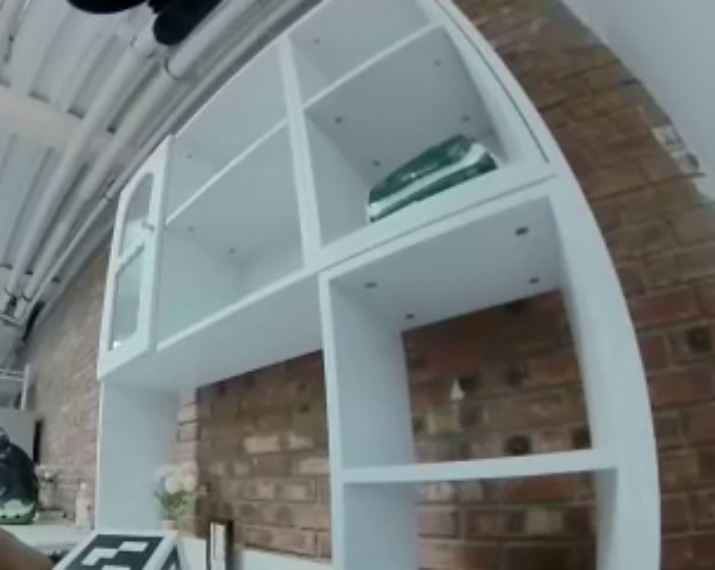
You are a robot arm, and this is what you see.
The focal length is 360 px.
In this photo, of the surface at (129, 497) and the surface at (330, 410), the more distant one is the surface at (129, 497).
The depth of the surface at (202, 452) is 0.893 meters.
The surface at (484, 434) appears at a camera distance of 0.586 meters.
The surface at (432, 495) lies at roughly 0.569 meters from the camera.
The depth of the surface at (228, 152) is 1.020 meters.
